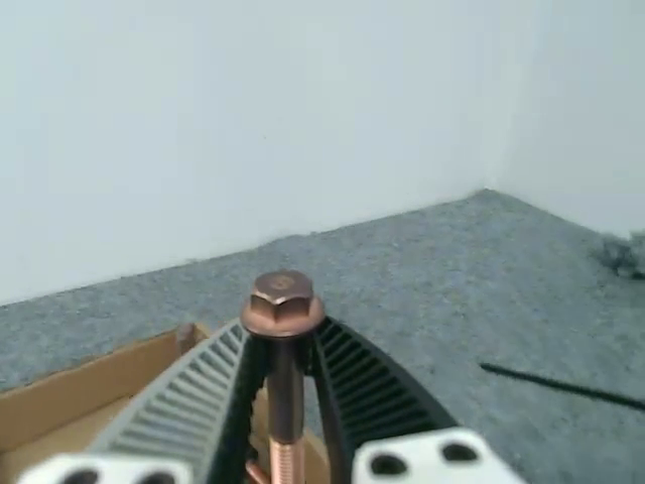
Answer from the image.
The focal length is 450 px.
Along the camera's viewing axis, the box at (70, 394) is 32cm out.
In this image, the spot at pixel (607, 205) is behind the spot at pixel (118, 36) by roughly 28cm.
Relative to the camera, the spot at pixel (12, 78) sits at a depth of 38cm.
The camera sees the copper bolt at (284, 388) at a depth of 12cm.
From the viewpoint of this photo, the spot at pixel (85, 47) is 40cm away.
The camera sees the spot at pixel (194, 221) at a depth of 53cm.
